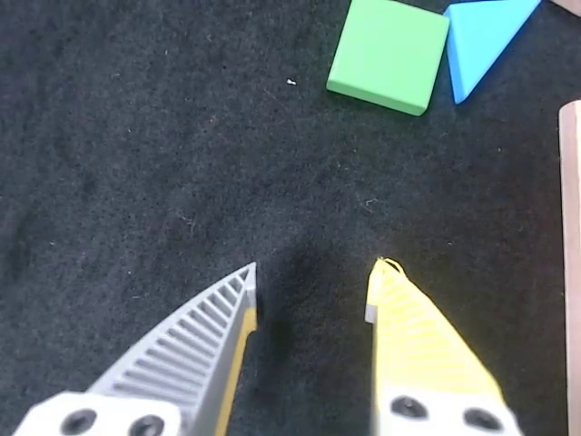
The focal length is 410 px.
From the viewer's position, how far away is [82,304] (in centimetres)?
13.8

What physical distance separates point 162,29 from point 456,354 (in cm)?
14.0

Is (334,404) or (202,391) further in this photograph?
(334,404)

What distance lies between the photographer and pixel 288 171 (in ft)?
0.468

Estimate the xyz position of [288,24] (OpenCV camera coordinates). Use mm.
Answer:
(-1, -70, 148)

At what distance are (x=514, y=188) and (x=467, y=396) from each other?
0.092 metres

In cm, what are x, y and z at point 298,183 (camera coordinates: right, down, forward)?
(0.3, -1.2, 14.2)

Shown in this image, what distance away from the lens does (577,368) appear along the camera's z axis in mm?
134

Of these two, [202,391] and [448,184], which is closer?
[202,391]

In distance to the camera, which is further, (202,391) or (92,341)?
(92,341)

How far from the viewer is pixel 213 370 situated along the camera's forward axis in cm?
8.6

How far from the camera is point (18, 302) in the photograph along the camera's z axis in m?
0.138

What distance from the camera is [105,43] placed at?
148mm

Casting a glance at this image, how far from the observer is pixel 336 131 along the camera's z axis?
0.473 ft

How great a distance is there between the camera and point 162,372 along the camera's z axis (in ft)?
0.276

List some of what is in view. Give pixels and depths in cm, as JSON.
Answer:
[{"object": "tabletop", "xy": [136, 136], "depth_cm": 14.4}]

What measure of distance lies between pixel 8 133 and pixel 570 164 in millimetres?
195

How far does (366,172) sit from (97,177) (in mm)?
93
